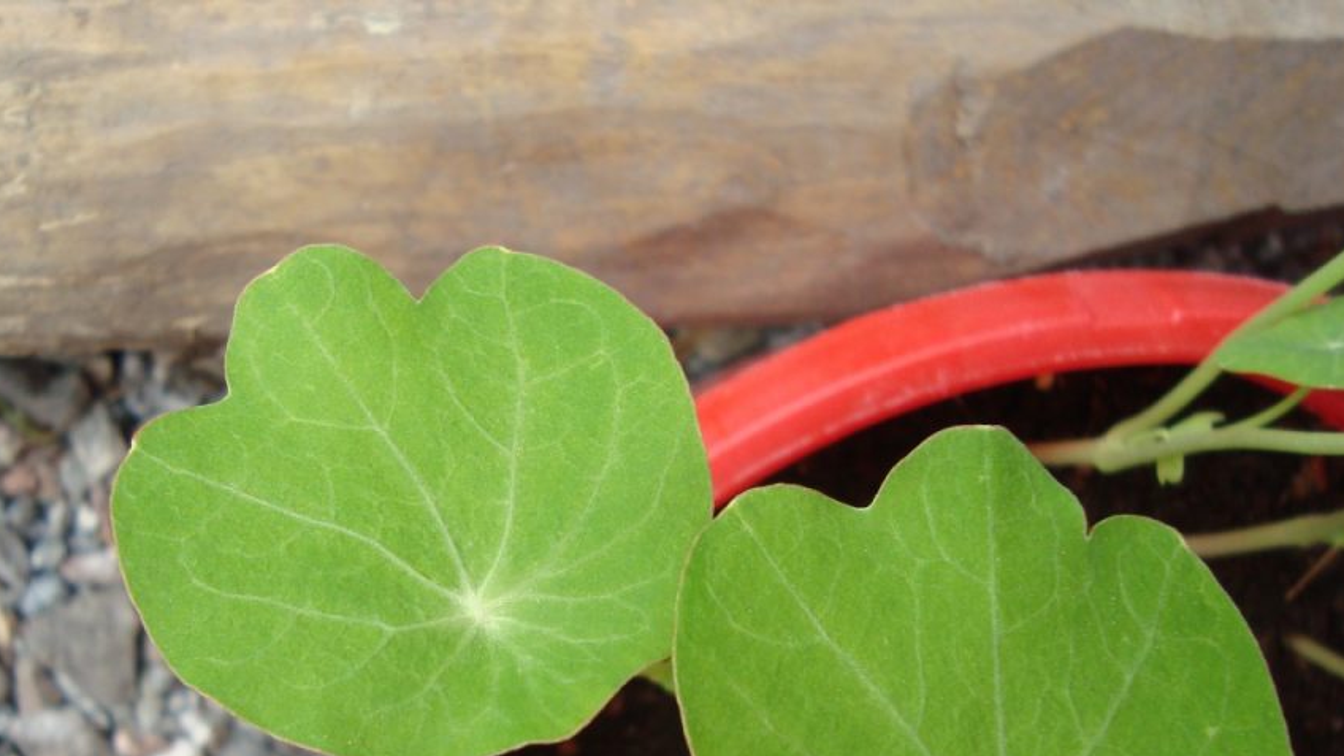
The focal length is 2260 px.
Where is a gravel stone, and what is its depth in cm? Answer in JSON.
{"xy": [91, 645], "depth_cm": 52.0}
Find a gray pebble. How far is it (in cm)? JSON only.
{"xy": [70, 753], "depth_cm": 52.4}
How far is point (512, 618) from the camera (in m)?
0.367
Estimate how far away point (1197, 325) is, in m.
0.417
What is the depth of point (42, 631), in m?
0.520
